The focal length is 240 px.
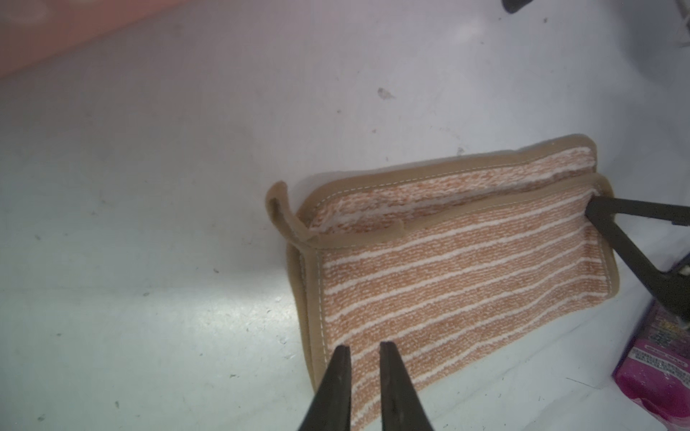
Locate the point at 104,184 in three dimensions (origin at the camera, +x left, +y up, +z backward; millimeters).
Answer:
(90, 10, -88)

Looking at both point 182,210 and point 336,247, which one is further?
point 336,247

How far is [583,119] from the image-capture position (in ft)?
0.565

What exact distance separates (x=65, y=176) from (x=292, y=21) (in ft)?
0.326

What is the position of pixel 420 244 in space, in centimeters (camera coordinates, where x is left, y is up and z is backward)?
(-4.2, -1.6, -14.0)

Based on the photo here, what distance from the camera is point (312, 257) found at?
11.8 cm

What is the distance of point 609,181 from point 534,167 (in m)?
0.100

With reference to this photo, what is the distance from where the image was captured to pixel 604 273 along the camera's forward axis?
20.9 cm

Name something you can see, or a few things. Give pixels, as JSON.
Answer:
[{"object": "purple packet", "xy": [657, 358]}]

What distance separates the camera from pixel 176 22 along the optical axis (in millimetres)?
86

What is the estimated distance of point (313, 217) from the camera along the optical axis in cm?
11.6

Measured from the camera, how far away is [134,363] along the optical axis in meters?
0.105

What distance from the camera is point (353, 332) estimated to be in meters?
0.135

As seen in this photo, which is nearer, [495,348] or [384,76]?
[384,76]

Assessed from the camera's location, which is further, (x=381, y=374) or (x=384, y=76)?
(x=384, y=76)

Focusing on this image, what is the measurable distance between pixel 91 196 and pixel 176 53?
0.190ft

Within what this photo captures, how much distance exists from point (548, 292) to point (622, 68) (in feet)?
0.542

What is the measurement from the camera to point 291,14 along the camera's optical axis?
98 millimetres
